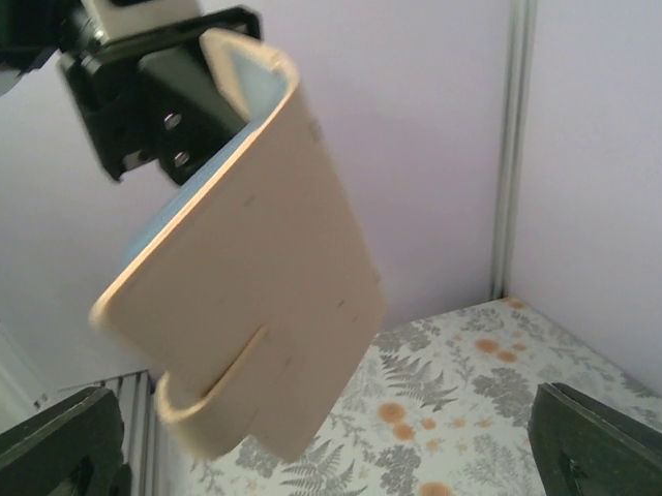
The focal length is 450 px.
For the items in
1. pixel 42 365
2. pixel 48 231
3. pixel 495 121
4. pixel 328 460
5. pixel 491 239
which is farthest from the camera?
pixel 491 239

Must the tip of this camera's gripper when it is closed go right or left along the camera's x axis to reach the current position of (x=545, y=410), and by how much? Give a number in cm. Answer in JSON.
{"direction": "right", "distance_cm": 4.4}

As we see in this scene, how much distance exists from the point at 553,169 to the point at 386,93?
1.041 feet

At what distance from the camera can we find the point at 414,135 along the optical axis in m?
0.778

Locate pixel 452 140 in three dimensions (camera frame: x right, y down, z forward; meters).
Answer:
(0.218, -0.194, 0.805)

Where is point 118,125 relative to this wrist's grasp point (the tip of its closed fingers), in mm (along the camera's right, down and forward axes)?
(-100, -93, 112)

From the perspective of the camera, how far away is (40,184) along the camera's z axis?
0.624 metres

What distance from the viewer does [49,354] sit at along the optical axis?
0.722 meters

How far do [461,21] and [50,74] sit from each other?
0.622 meters

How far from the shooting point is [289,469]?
58.6 centimetres

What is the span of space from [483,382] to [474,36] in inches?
22.41

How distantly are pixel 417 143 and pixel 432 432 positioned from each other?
0.473m

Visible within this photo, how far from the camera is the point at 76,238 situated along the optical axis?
0.667 meters

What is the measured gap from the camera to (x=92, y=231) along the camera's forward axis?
671 mm

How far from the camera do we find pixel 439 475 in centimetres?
56.1

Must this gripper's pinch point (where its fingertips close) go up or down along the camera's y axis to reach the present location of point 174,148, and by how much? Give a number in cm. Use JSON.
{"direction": "up", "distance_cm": 8.3}

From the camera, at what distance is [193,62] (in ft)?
0.630

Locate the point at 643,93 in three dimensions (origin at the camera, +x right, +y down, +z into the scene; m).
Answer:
(0.415, -0.205, 0.595)

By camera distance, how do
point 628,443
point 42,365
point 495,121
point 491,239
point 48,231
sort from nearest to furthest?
1. point 628,443
2. point 48,231
3. point 42,365
4. point 495,121
5. point 491,239

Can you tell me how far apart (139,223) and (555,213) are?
70.3cm

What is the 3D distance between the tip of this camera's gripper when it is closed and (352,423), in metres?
0.600

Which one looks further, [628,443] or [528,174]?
[528,174]

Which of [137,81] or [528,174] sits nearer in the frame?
[137,81]

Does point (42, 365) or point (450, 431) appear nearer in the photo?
point (450, 431)

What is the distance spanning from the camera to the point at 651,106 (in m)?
0.591

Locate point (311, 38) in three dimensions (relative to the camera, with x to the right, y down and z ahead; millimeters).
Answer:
(-29, -313, 664)

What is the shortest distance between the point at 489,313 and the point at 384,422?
36.0cm
